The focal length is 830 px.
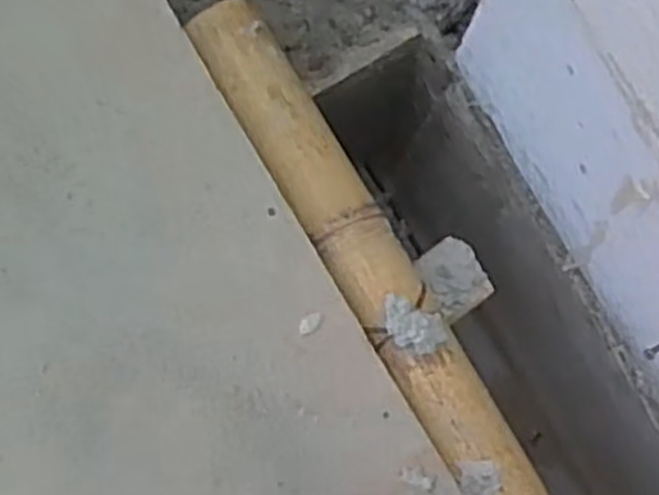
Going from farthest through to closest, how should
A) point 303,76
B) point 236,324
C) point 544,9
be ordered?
1. point 303,76
2. point 236,324
3. point 544,9

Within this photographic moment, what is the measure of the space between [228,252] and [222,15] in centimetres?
18.0

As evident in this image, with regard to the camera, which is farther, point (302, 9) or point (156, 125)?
point (302, 9)

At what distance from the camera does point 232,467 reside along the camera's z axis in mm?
546

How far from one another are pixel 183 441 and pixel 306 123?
243 mm

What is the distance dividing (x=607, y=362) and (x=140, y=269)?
0.388 meters

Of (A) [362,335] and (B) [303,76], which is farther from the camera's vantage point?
(B) [303,76]

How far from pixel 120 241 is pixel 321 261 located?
0.458ft

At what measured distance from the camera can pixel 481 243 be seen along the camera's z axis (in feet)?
2.770

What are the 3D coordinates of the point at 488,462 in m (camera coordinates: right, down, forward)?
(0.108, 0.147, 0.565)

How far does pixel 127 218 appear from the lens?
571mm

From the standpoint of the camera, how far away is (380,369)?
1.844ft

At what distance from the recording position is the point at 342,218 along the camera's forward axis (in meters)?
0.592

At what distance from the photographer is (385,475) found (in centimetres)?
54.8

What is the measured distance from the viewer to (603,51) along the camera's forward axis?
1.561ft

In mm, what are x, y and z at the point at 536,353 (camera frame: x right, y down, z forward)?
(216, 112, 878)

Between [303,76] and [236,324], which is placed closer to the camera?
[236,324]

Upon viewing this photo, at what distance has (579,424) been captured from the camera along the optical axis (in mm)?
877

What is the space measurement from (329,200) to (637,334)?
246mm

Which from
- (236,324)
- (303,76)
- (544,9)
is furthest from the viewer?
(303,76)

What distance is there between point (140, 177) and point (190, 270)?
0.075 meters

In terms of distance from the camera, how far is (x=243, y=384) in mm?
555

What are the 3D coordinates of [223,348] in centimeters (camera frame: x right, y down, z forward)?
(-7.2, 6.8, 55.6)
